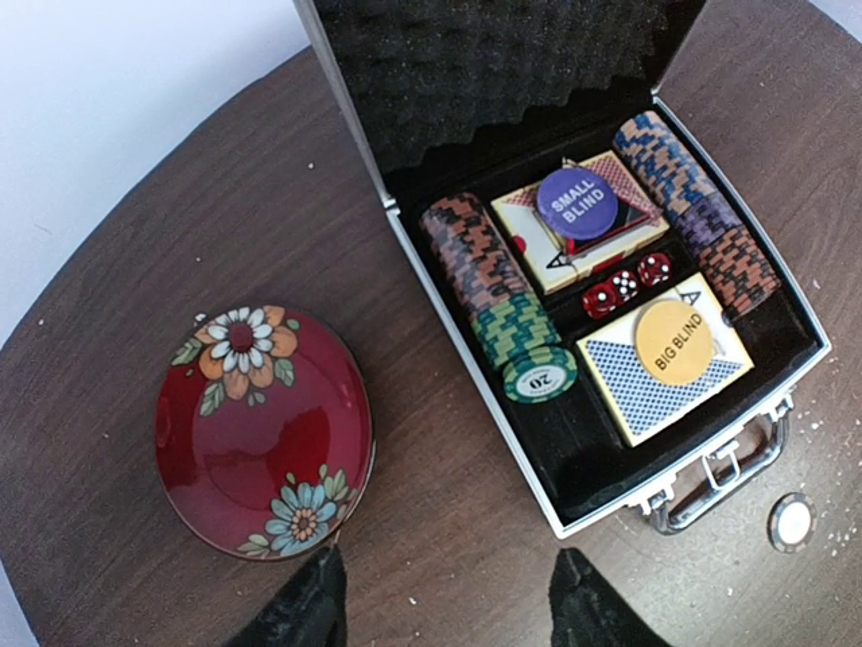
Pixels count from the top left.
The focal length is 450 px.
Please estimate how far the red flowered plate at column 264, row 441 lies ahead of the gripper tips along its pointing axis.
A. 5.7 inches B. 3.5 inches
A
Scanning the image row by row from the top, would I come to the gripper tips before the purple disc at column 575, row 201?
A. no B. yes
A
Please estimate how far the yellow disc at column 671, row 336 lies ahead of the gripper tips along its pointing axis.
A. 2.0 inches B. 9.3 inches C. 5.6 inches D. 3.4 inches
C
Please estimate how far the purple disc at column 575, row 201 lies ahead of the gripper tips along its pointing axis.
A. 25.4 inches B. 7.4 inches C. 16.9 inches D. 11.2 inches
B
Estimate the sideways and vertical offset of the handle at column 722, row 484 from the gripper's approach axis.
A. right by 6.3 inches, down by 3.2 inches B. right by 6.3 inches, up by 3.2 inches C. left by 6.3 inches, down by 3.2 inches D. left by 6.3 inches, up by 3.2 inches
A
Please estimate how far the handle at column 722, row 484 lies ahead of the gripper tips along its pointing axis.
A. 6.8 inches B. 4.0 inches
B
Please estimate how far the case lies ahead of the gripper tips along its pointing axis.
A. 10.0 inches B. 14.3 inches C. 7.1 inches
C
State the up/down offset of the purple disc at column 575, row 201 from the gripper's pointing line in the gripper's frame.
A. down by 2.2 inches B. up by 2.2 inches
B
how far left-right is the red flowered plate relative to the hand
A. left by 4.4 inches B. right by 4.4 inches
A
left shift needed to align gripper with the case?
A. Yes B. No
B
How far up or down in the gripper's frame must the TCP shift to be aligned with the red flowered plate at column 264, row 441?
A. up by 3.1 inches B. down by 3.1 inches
B
